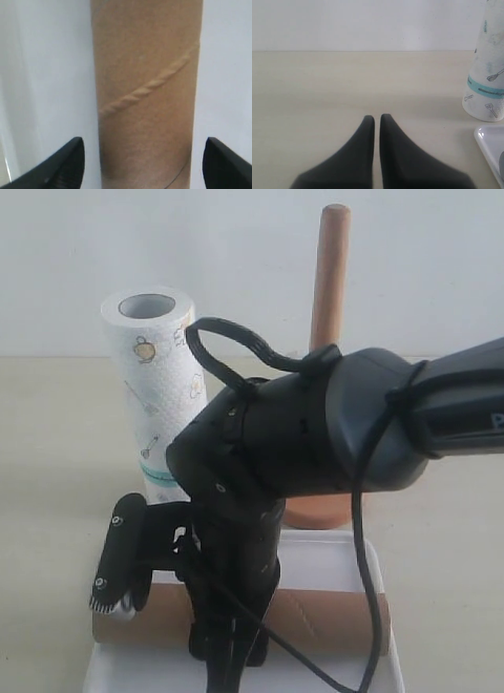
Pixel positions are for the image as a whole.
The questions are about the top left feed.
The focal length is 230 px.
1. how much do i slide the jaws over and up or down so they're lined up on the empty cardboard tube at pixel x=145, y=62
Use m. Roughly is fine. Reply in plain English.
Approximately 0.00 m to the left and 0.05 m up.
